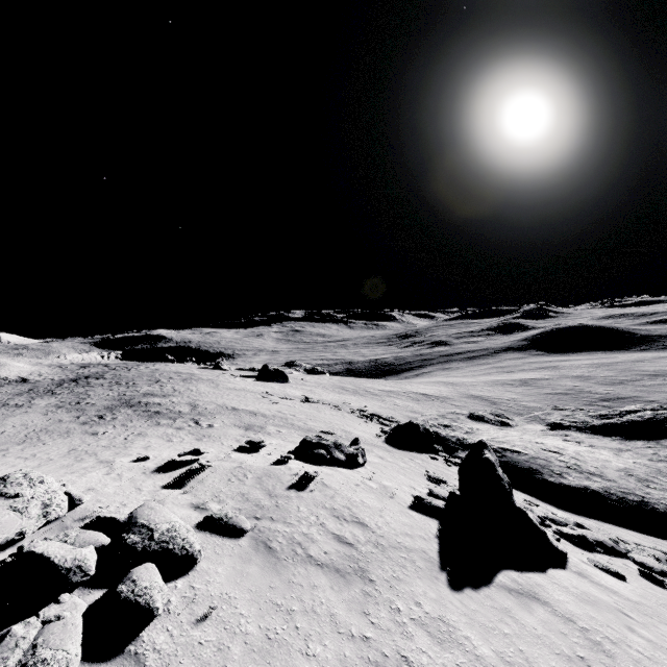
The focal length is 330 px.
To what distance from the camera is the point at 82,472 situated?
10.5 m

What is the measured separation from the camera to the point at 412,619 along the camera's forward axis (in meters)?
6.43

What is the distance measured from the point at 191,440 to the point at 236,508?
9960 millimetres

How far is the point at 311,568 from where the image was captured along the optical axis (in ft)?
23.5

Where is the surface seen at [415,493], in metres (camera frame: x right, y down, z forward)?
(3.13, 6.12, 12.76)

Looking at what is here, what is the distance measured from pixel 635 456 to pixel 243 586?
31305 millimetres

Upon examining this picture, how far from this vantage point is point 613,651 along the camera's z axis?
22.0 ft

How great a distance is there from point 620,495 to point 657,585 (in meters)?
10.1

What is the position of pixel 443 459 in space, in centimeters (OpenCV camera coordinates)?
(771, 881, 2339)

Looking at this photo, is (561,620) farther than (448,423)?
No

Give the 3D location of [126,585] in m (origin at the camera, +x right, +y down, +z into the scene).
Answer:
(-3.40, 4.14, 5.49)

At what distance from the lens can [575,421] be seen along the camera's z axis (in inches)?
1363

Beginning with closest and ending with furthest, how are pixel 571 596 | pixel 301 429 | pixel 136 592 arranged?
1. pixel 136 592
2. pixel 571 596
3. pixel 301 429

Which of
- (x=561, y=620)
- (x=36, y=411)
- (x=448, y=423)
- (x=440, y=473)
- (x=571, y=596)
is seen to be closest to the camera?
(x=561, y=620)

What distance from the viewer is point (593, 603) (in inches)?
327

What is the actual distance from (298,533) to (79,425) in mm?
20450

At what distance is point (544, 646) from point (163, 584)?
7.29 meters

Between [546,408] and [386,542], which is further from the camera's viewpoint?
[546,408]

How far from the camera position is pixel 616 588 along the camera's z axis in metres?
9.53

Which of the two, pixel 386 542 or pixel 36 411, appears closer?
pixel 386 542

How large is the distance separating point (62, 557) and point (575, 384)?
79952 millimetres

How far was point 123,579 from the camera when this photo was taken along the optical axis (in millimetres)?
5613

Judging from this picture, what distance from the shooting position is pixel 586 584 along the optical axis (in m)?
9.27
